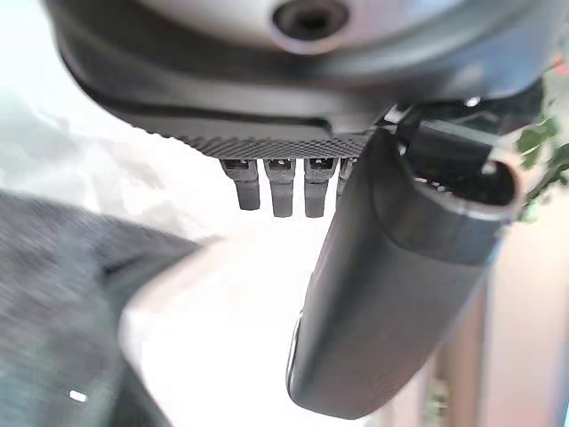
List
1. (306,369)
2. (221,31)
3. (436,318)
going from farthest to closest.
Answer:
1. (306,369)
2. (436,318)
3. (221,31)

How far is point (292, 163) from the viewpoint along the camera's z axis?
128 millimetres

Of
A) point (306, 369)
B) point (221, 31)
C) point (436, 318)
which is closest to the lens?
point (221, 31)

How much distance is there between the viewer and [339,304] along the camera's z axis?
6.8 centimetres

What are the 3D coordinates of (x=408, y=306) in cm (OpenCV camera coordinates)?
(2.6, 1.9, 6.3)

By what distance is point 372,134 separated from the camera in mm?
62

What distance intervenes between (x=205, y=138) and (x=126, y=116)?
0.018 metres

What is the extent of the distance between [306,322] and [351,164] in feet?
0.218

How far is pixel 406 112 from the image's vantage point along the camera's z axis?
0.183ft

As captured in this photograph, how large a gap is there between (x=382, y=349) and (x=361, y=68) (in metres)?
0.067

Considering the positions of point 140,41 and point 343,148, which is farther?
point 343,148

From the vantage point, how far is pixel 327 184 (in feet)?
0.505

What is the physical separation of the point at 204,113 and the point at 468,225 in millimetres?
58

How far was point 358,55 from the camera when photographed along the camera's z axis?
4.7 centimetres

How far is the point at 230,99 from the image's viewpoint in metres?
0.053

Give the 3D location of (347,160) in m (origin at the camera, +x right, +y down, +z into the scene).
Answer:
(0.021, -0.027, 0.114)

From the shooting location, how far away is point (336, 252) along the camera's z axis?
69 millimetres

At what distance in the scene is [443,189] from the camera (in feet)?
0.177

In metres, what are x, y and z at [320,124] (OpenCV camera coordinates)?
(0.005, -0.022, 0.060)

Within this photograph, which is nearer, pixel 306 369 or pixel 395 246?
pixel 395 246

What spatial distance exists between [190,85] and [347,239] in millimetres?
46

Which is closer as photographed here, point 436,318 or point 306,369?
point 436,318

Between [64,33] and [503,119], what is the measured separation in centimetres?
7.9
